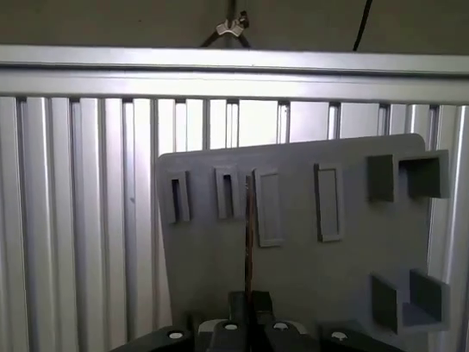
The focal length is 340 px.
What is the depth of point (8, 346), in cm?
27.3
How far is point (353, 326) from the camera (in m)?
0.271
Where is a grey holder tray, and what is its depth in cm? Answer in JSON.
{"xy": [342, 206], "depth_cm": 25.6}
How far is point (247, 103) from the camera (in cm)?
25.8
